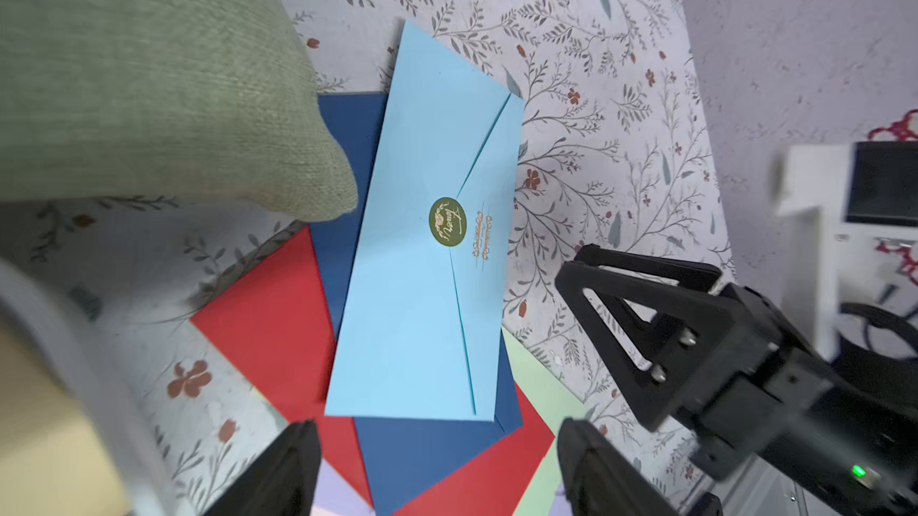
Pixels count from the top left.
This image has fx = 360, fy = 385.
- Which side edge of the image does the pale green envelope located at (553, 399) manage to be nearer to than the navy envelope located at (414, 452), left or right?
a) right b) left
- a) right
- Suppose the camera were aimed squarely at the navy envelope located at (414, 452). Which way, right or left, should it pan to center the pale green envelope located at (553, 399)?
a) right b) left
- a) right
